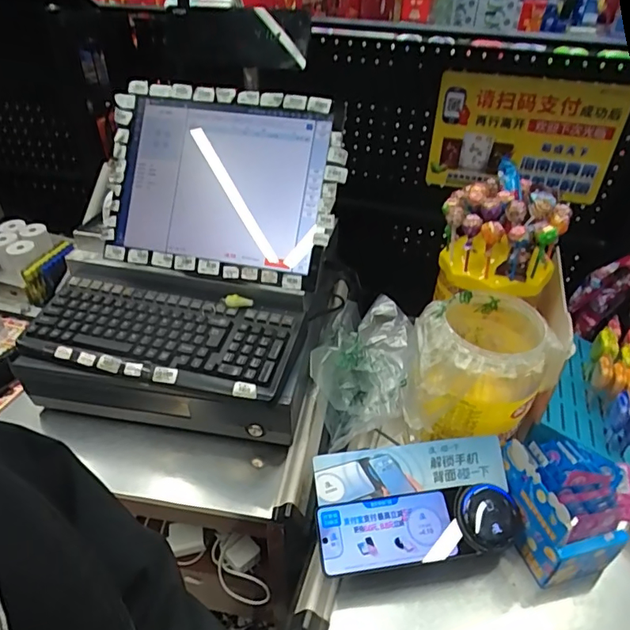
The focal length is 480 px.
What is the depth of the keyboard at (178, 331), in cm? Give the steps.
Endpoints: (37, 316), (290, 358)
True span ≈ 37.3 cm
Apparent span = √((290 − 37)² + (358 − 316)²) = 256 px
Distance = focal length × true span / apparent span = 480 × 37.3 / 256 = 69.9 cm
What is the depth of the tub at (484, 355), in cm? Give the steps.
Endpoints: (406, 362), (563, 362)
True span ≈ 20.1 cm
Apparent span = 563 − 406 = 157 px
Distance = focal length × true span / apparent span = 480 × 20.1 / 157 = 61.5 cm
